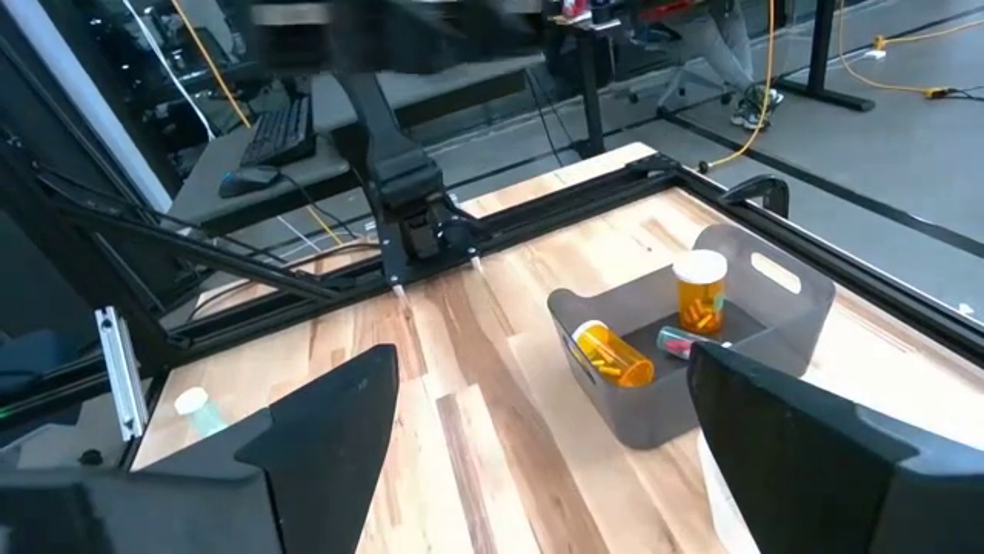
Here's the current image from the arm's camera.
* **required lateral move for the white cap near [701, 263]:** right
* **end effector advance needed to reach the white cap near [701, 263]:** 331 mm
